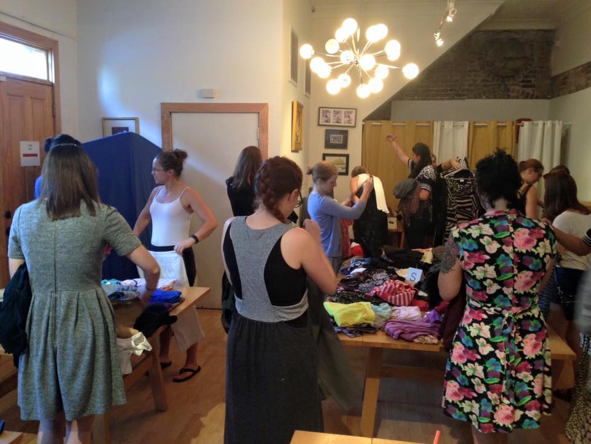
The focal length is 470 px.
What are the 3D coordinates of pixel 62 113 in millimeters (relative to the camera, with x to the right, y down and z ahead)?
(-2264, -1056, 4605)

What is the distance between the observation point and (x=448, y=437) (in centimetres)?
272

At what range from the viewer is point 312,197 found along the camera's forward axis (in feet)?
11.0

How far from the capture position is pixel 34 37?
4137mm

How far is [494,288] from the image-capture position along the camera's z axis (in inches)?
78.1

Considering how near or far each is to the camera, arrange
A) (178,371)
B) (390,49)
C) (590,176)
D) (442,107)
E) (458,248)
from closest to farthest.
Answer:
(458,248)
(178,371)
(390,49)
(590,176)
(442,107)

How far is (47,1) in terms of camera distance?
4.30 m

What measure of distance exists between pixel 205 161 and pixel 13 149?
5.46 ft

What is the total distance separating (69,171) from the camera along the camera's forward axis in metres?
1.82

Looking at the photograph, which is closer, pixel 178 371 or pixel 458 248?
pixel 458 248

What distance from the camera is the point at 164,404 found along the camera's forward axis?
291cm

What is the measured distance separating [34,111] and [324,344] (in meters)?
3.51

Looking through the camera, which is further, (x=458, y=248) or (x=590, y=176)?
(x=590, y=176)

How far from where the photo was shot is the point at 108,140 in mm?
3959

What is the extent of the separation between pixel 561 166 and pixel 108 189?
3638mm

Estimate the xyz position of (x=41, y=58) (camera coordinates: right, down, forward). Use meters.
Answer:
(-2.33, -1.50, 4.34)

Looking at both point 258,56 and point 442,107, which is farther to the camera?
point 442,107

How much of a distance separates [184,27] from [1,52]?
1607 millimetres

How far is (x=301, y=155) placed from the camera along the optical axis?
6.05 m

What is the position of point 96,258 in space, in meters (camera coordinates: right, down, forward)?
(-0.79, 0.14, 1.88)

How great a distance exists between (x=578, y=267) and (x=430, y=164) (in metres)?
2.21

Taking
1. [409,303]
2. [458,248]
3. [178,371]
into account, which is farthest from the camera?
[178,371]

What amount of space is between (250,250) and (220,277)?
3173mm
